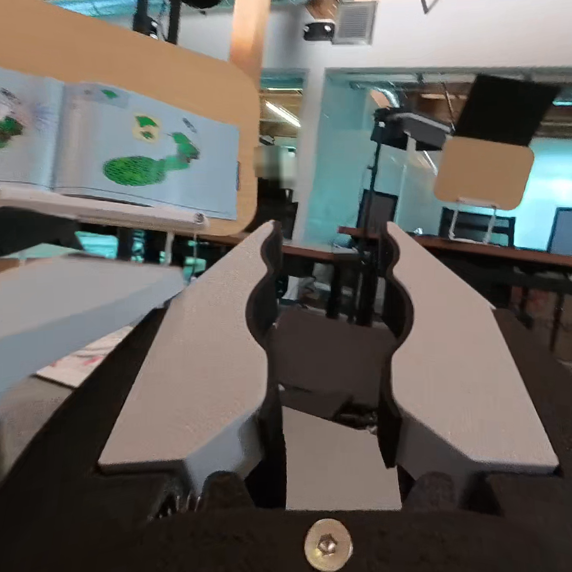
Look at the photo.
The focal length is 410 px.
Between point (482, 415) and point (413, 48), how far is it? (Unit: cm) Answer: 423.0 cm
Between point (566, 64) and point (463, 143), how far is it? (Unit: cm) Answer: 264.0 cm
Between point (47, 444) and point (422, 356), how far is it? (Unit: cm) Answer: 6.7 cm
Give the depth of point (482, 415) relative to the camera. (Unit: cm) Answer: 6.8 cm
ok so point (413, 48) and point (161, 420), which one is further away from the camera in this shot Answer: Point (413, 48)
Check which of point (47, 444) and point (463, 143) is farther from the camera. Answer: Point (463, 143)
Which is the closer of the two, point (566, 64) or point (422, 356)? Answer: Point (422, 356)
